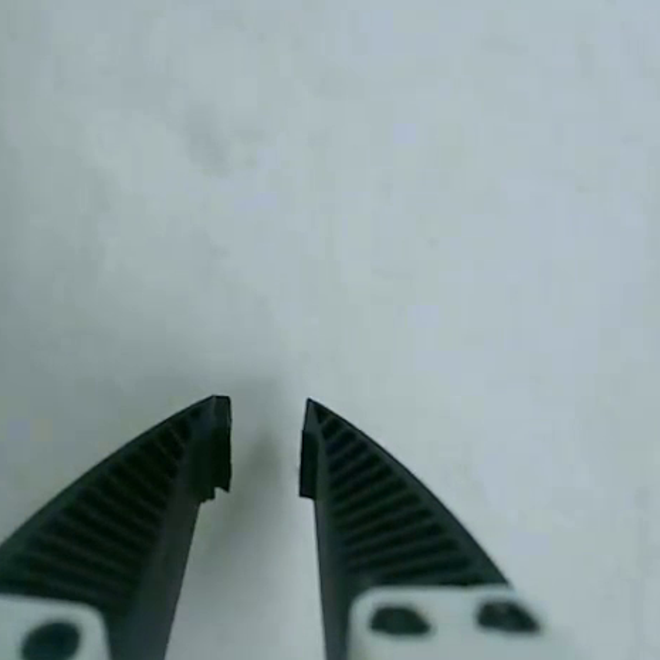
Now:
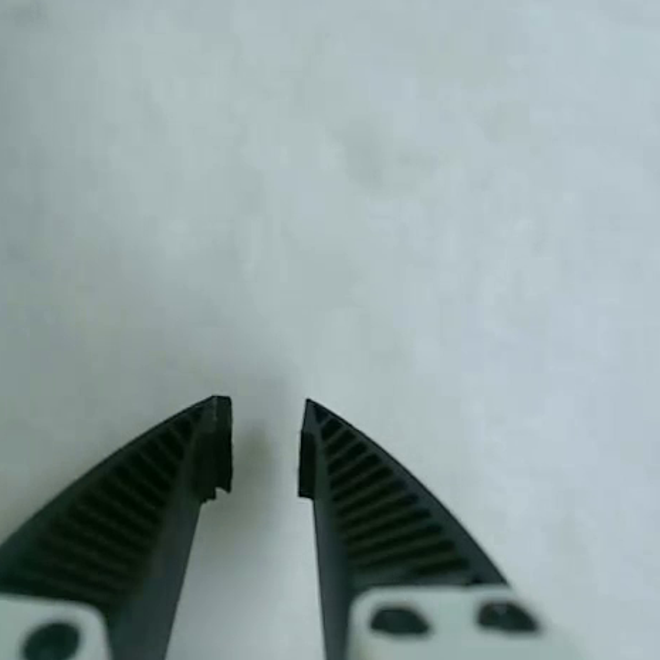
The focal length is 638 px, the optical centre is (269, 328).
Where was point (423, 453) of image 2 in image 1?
hidden
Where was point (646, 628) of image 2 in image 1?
[565, 552]
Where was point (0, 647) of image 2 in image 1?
on the gripper
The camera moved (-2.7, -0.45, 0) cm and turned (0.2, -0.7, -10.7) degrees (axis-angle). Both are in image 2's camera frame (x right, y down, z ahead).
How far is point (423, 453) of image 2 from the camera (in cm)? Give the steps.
Match in image 1: hidden, so can't triangulate
Estimated depth ~ 14.5 cm
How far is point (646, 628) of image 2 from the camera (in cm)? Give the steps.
Match in image 1: (565, 552)
Lens distortion: small
With the camera's turn undone = (565, 552) rotated by (-0.2, 0.7, 10.7) degrees = (528, 608)
Shift in x = 528 - 646 = -118 px
Pixels from centre = 528 - 269 = 259 px
Depth = (focal length * move right - pixels from centre * move ahead) / shift = (638 * (-2.7) - 259 * 0) / (-118) = (-1722.6 - 0) / (-118) = -1722.6 / (-118) = 14.6 cm
